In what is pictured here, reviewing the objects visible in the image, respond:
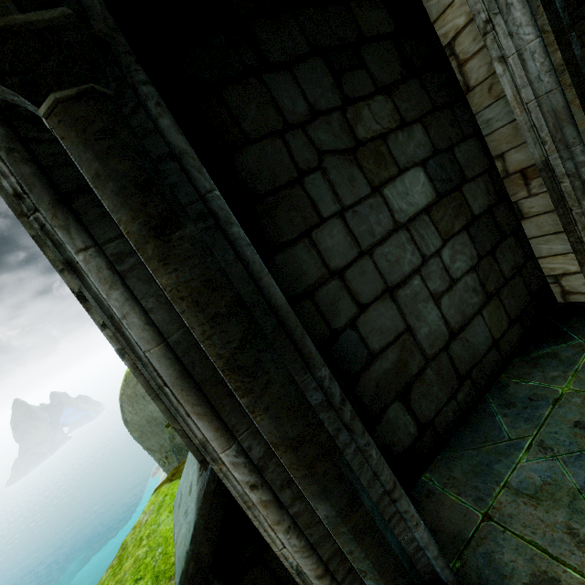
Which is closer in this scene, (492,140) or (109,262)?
(109,262)

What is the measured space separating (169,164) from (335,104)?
1.66 meters

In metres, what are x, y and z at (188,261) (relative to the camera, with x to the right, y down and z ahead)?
(-0.38, -0.11, 1.08)

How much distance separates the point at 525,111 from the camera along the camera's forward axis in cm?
255

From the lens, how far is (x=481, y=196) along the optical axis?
9.46 ft

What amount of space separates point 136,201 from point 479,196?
3080 millimetres

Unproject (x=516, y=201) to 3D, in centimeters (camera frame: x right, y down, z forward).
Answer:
(233, -95, 304)

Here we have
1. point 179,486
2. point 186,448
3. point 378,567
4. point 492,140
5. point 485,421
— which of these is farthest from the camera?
point 186,448

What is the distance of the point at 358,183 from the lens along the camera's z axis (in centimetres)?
230

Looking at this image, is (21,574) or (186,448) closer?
(186,448)

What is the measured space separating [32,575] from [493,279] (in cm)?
12029

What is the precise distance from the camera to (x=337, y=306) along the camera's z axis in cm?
214

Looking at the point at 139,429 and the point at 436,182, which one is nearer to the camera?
the point at 436,182

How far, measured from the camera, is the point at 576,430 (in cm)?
202

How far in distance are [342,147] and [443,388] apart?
2.15 meters

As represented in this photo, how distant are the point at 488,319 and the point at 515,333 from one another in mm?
430

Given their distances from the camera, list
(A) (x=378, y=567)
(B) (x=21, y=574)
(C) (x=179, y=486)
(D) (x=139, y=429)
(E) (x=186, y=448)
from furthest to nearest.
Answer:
(B) (x=21, y=574)
(D) (x=139, y=429)
(E) (x=186, y=448)
(C) (x=179, y=486)
(A) (x=378, y=567)

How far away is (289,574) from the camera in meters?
1.83

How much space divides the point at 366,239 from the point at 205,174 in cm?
143

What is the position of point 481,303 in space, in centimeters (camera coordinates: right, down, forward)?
(178, 11, 275)

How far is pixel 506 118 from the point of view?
2734 millimetres

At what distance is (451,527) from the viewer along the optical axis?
1.91m

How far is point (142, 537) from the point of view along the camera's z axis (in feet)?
9.33
